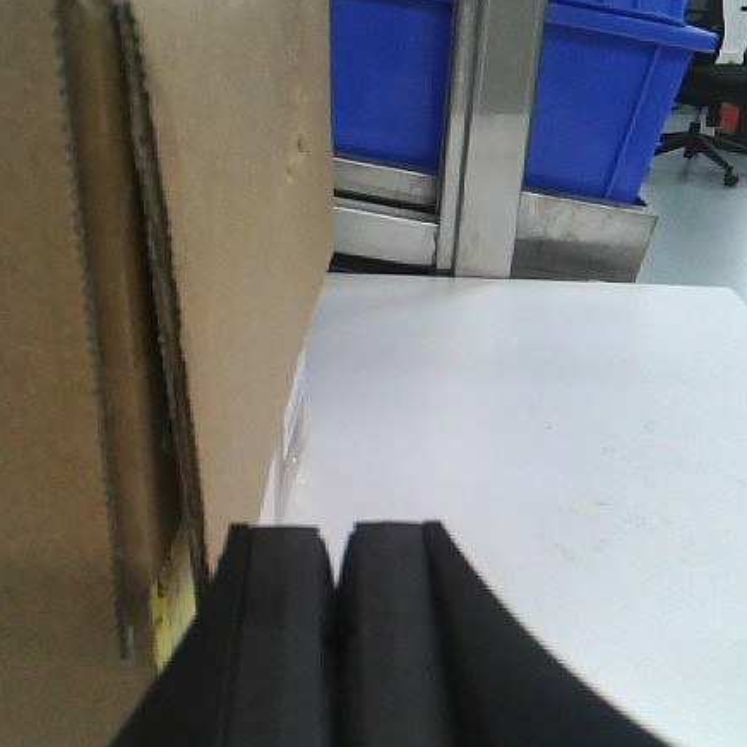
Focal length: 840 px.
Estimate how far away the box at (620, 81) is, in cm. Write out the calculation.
Actual span ≈ 15.2 cm
Opposite edges: (601, 197), (632, 18)
Span in the image = sqrt((632 - 601)^2 + (197 - 18)^2) = 182 px
Distance = focal length * actual span / span in the image = 840 * 15.2 / 182 = 70.2 cm
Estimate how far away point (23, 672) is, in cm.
17.5
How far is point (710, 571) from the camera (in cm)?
39.7
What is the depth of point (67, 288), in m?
0.137
